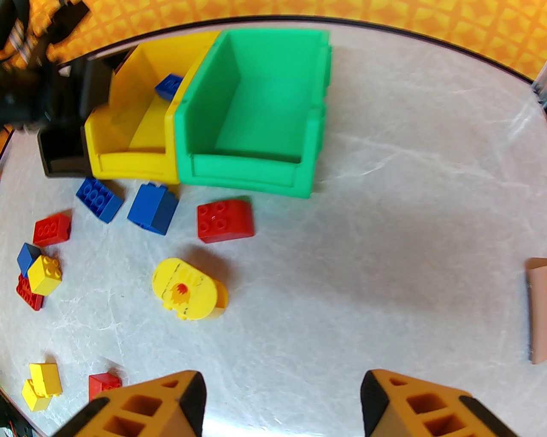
Once the image is turned upside down by a half-turn rotation, is the red lego at <223, 220> on the right or left of the yellow brick at <44, 273>?
=> left
Picture a shutter sliding up over the image from the bottom. Which gets covered first: the red lego at <223, 220> or the round yellow lego at <186, 290>?
=> the round yellow lego
Nudging the red lego at <223, 220> sideways with fingers on its right side in the camera's view: toward the gripper or away from the gripper?
=> away from the gripper
If a gradient fades the image to black at its top edge, which of the red lego at <223, 220> or the round yellow lego at <186, 290> would be dimmed more?
=> the red lego
If this photo were placed immediately to the left of another photo, would the yellow brick at <44, 273> be closer to the join than to this photo's outer edge?
=> no
If the robot grabbed at the view's centre and missed the round yellow lego at <186, 290>, on which side of the round yellow lego at <186, 290> did that attempt land, left or right?
=> right
